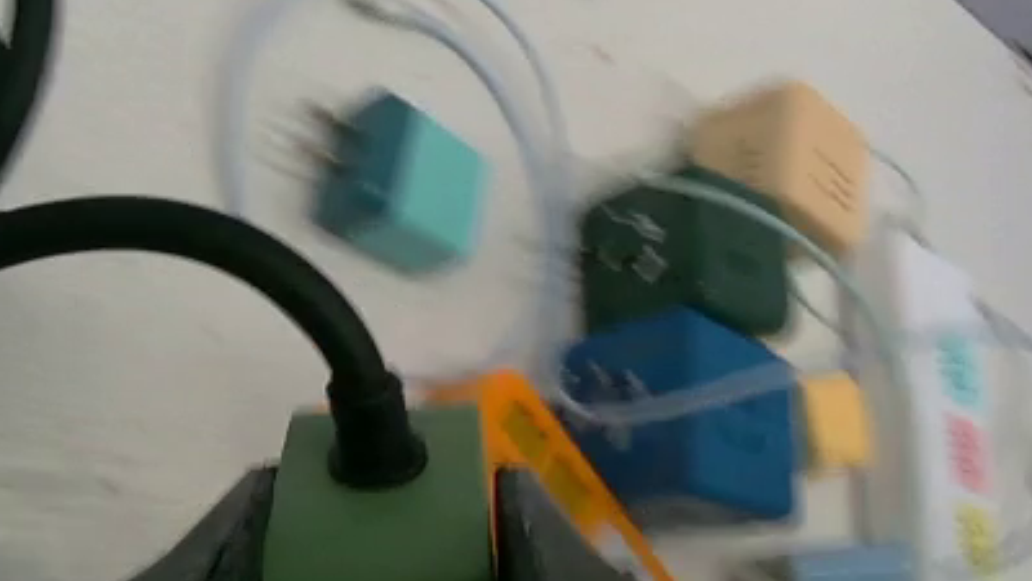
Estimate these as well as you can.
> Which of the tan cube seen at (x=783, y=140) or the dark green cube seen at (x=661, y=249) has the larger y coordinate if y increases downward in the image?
the dark green cube
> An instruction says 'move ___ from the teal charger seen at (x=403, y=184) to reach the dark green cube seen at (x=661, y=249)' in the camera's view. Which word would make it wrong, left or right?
left
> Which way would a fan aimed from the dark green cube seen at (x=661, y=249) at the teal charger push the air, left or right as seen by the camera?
left
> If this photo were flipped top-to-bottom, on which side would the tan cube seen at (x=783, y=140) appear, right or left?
right
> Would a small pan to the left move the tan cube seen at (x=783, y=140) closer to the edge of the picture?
yes
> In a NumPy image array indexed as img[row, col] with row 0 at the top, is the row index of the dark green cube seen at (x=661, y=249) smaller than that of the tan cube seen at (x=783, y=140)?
no
